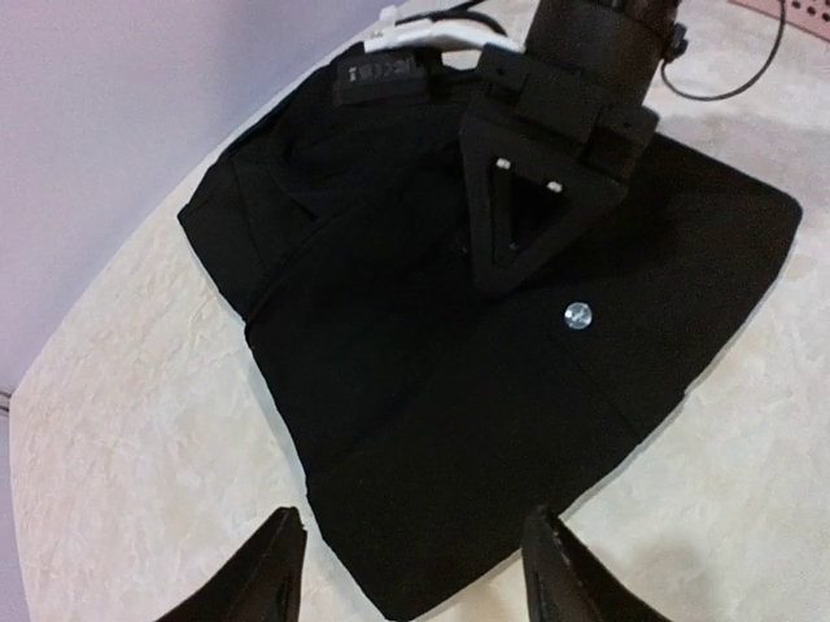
(1) Compute the distance between the fingertips and the black garment at 445,411.
Solution: 9.7 cm
